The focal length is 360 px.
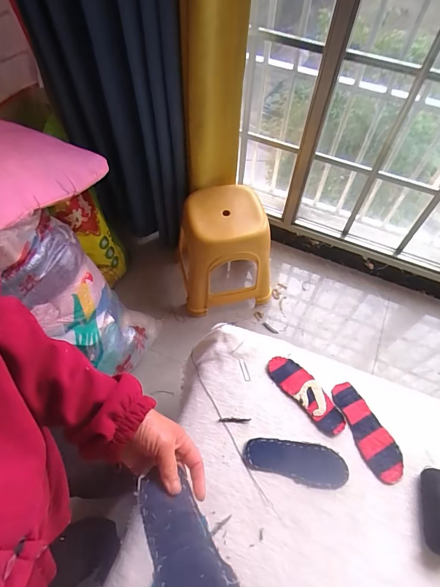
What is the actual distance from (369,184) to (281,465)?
0.945m

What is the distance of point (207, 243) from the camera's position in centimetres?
114.4

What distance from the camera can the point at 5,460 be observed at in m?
0.276

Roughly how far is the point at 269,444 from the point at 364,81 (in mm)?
1163

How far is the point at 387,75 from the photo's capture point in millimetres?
1118

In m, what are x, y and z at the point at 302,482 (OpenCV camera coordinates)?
(0.172, 0.396, 0.753)

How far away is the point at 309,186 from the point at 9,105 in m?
1.056

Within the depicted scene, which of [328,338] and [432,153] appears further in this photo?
[328,338]

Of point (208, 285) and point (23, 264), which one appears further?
point (208, 285)

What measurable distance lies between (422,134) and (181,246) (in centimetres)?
89.6

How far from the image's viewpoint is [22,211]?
71.5cm

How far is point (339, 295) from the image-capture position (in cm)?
170.5

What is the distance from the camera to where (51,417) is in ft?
1.263

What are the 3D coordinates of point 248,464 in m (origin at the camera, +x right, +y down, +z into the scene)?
(0.061, 0.364, 0.767)

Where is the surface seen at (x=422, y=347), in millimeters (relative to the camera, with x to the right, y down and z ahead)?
(1112, 299, 1978)

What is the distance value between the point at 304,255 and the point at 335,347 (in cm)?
81.1

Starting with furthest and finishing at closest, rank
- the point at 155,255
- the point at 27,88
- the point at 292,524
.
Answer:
the point at 155,255
the point at 27,88
the point at 292,524

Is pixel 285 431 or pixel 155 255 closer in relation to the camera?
pixel 285 431

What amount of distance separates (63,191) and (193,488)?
2.192 feet

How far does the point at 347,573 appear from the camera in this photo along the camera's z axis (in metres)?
0.682

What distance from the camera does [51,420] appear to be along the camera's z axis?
38.7 centimetres

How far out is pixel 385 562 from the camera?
27.25 inches

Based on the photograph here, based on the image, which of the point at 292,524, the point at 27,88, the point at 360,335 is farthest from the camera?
the point at 360,335
